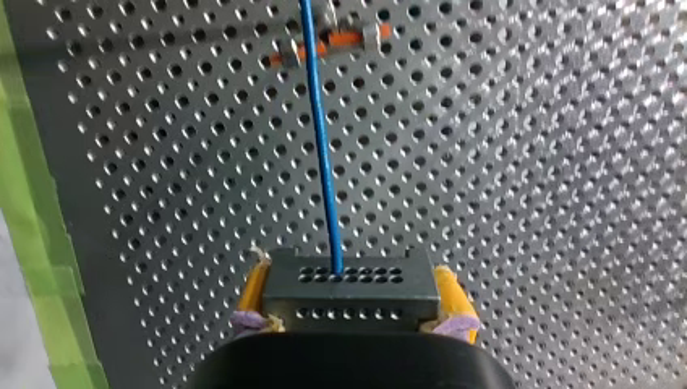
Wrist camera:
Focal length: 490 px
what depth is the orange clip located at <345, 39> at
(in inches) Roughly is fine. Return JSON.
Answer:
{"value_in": 7}
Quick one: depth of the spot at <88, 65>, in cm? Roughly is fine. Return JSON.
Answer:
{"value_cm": 32}
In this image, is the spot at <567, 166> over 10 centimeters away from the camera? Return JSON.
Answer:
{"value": true}
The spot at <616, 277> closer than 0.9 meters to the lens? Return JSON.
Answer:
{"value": true}
